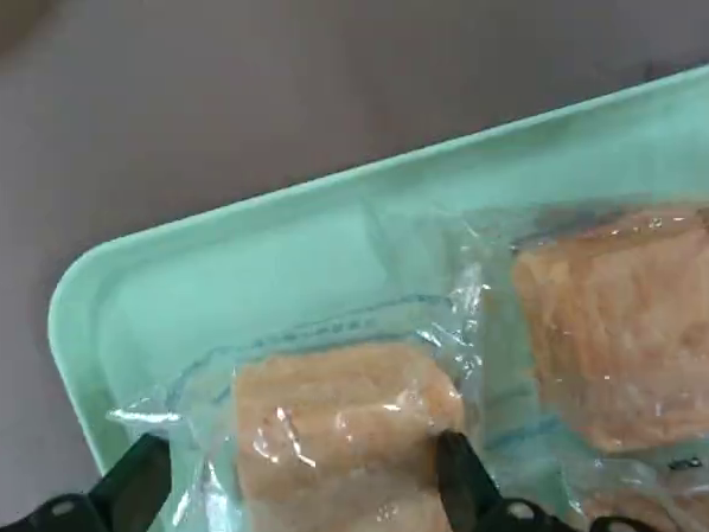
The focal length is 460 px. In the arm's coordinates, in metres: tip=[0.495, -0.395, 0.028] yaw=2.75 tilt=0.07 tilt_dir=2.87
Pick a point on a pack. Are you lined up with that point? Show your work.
Pack: pixel (342, 409)
Going straight down, the gripper lands at: (307, 439)
Error right in the picture ≈ 0.012 m
Error up in the picture ≈ 0.017 m
Picture right, in the arm's axes = (cos(yaw), sin(yaw)) = (cos(2.75), sin(2.75)) = (-0.924, 0.382)
Picture up, in the arm's axes = (-sin(yaw), cos(yaw)) = (-0.382, -0.924)
Move = error right × picture right + error up × picture up = 0.012 × (-0.924, 0.382) + 0.017 × (-0.382, -0.924) = (-0.018, -0.011) m
Goal = tip + move = (0.495, -0.395) + (-0.018, -0.011) = (0.477, -0.406) m
Length of the move = √((-0.018)² + (-0.011)²) = 0.021 m
Lined up (within 0.02 m)? 0.021 ≥ 0.02, so no
